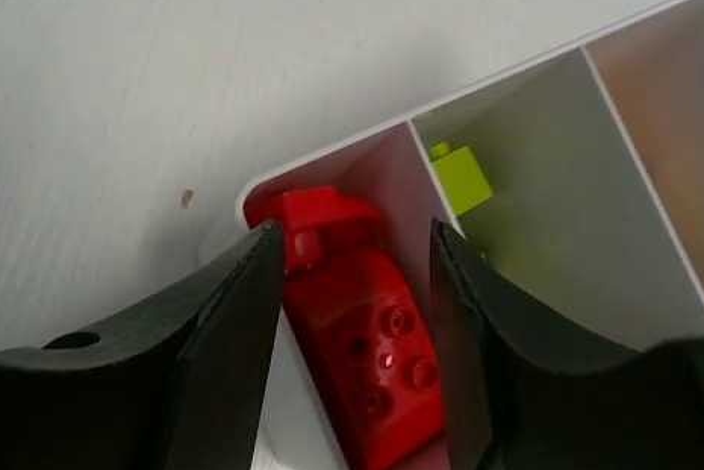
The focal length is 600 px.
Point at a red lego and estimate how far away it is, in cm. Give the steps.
Pixel: (355, 319)
Edge pixels: (303, 191), (410, 454)
Apparent size = √((410 − 303)² + (454 − 191)²) = 284 px
True size ≈ 8.0 cm
Distance = focal length × true size / apparent size = 600 × 8.0 / 284 = 16.9 cm
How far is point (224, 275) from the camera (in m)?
0.106
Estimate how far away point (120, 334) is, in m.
0.079
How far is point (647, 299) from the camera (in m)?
0.174
